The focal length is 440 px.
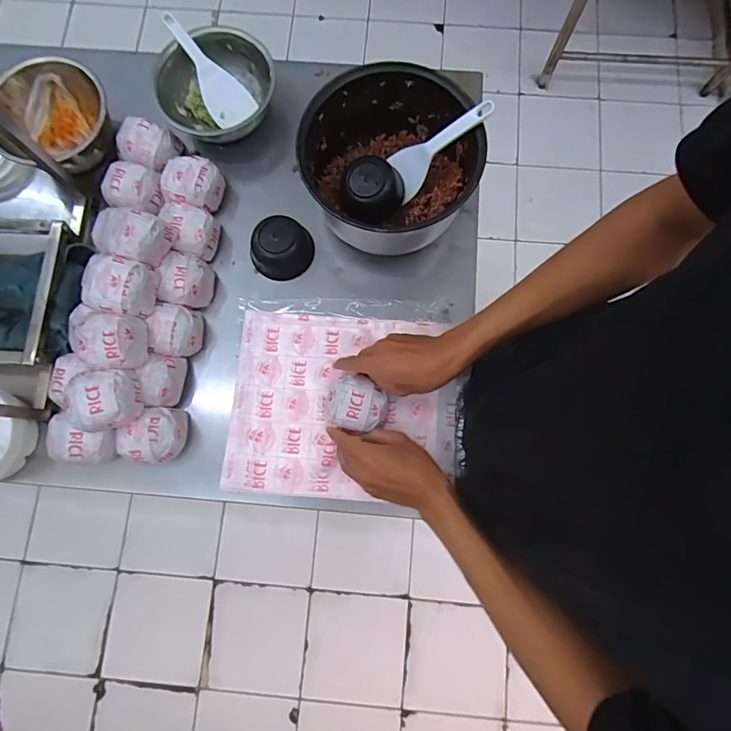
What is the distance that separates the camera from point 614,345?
473mm

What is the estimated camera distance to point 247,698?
4.185ft

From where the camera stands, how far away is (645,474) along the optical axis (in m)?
0.467

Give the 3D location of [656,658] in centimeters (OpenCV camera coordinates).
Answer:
(26.4, 26.5, 40.2)

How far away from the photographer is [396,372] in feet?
1.695

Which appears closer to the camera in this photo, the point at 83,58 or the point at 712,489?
the point at 712,489

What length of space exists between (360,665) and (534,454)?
3.658 feet

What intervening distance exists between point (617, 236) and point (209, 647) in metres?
1.480

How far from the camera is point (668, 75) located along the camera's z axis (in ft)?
5.302

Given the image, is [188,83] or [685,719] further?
[188,83]

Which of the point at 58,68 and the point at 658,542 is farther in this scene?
the point at 58,68

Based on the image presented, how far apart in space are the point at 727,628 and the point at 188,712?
1417 millimetres

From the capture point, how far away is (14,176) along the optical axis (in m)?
0.685

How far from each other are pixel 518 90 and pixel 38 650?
2.418 metres

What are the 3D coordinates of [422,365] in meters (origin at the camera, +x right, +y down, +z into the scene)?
(0.066, 0.000, 0.507)

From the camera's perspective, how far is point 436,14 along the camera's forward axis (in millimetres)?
1690

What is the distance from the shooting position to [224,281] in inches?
26.06

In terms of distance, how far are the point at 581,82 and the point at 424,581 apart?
5.954 ft

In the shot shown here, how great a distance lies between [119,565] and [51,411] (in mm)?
981

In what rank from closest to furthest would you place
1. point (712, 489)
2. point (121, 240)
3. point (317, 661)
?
1. point (712, 489)
2. point (121, 240)
3. point (317, 661)

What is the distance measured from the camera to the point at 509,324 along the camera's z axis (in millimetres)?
457

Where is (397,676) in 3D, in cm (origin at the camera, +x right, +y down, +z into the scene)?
(9.2, 89.9, 128.3)

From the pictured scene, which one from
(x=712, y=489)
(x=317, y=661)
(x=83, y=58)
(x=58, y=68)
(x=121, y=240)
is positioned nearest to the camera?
(x=712, y=489)
